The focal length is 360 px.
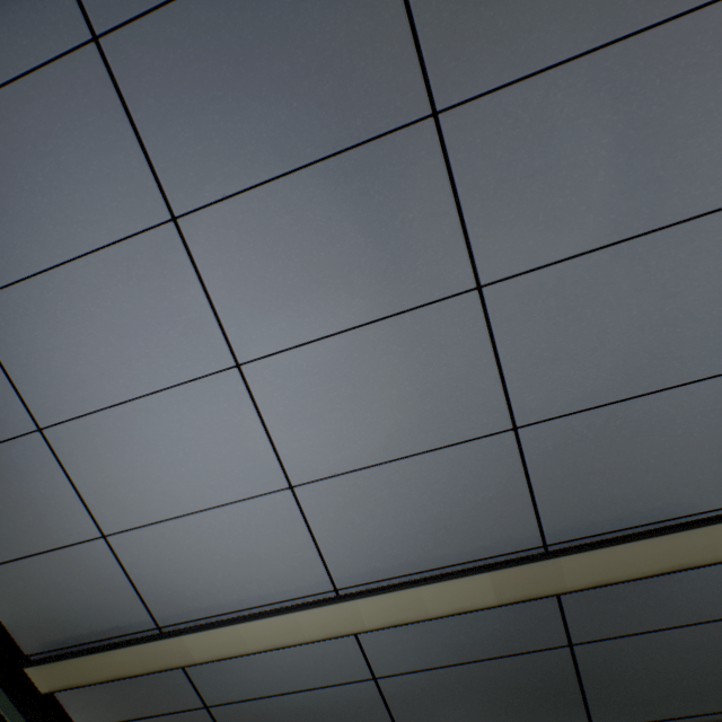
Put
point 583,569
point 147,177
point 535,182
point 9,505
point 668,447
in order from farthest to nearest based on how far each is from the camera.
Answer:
1. point 9,505
2. point 583,569
3. point 668,447
4. point 147,177
5. point 535,182

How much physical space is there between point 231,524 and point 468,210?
137 cm

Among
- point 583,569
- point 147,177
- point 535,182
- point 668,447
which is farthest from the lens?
point 583,569

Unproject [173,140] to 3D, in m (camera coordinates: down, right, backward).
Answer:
(-0.64, -0.54, -1.04)

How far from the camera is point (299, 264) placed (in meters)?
1.11

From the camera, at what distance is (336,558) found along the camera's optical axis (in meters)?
1.40

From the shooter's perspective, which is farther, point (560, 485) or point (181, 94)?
point (560, 485)

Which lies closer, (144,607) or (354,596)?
(354,596)

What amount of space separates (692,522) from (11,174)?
2.43 m

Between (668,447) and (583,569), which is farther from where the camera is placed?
(583,569)

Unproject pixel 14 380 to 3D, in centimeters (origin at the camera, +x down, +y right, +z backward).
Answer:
(7, -123, -128)

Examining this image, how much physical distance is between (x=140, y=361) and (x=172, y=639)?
1.17 metres

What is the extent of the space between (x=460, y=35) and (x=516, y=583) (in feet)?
5.60

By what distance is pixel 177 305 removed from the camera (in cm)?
117

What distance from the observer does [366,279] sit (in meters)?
1.11

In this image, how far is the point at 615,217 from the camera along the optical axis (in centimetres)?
102

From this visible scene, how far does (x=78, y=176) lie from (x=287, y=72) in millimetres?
696

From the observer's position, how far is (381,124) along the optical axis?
100cm

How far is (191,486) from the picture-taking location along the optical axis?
4.44 ft

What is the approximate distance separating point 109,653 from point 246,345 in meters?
1.50

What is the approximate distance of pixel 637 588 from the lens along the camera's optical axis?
52.7 inches

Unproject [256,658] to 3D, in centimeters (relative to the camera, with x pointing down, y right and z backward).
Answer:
(129, -45, -156)

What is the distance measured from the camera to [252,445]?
129cm
